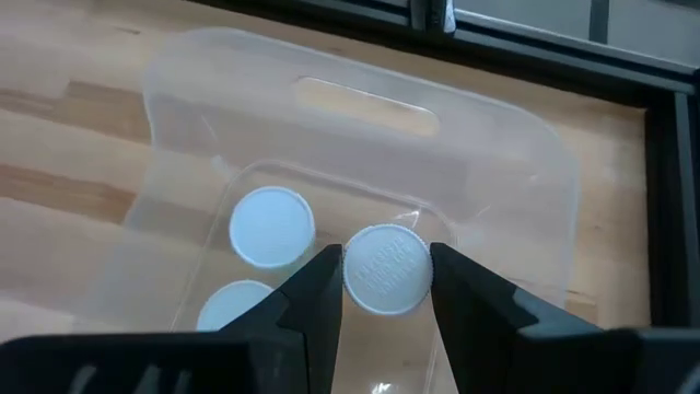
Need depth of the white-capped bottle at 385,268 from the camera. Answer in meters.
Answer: 0.099m
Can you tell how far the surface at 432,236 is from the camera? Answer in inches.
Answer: 7.3in
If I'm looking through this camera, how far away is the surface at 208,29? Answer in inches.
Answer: 8.1in
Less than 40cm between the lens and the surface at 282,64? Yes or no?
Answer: Yes
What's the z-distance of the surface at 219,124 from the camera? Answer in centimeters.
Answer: 19.2cm
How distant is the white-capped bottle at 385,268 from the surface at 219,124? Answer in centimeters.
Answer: 13.9cm
